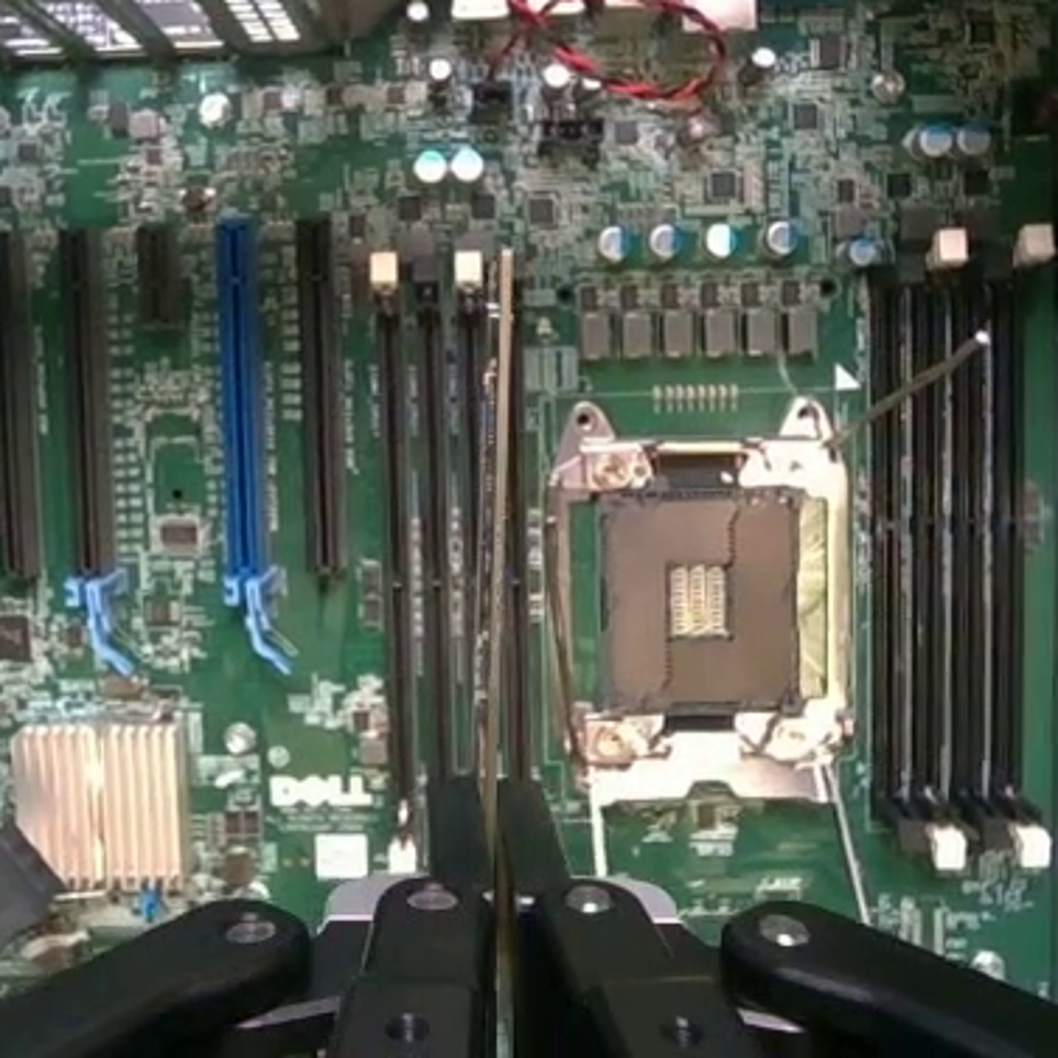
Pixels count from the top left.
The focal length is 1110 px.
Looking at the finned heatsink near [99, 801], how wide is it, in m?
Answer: 0.047
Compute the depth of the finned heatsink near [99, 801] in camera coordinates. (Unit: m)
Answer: 0.293
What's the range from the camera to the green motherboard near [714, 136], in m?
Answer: 0.282
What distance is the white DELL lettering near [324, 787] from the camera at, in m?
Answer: 0.296
